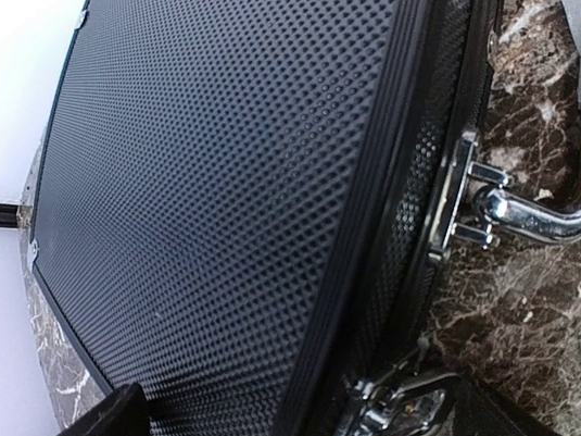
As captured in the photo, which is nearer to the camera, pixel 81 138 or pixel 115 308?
pixel 115 308

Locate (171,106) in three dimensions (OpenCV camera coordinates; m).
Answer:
(-0.033, -0.031, 0.096)

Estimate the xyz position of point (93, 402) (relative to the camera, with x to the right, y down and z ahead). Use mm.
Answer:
(-171, 162, 267)

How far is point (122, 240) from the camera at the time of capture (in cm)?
10.9

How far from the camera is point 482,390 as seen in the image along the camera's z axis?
0.079 m

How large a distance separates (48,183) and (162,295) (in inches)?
4.98

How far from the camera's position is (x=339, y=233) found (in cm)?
6.1

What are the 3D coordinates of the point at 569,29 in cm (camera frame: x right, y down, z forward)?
(8.7, -5.8, 8.3)

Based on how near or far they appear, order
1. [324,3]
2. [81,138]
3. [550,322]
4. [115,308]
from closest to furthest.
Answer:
[324,3]
[550,322]
[115,308]
[81,138]

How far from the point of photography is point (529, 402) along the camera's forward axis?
87 mm

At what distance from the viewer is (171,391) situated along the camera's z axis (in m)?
0.089

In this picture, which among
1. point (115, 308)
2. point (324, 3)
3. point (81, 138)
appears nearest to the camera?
point (324, 3)

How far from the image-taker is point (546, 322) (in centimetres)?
8.7

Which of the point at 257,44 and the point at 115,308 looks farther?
the point at 115,308

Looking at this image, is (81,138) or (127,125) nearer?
(127,125)

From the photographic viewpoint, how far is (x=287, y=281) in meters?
0.067

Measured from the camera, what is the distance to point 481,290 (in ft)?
0.330

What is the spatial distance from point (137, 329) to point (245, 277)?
5.0cm

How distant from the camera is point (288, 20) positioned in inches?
2.80

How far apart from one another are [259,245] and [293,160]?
1.8cm

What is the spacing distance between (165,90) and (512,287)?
0.116m

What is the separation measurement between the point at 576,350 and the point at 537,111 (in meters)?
0.071

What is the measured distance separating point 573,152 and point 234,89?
0.095 meters
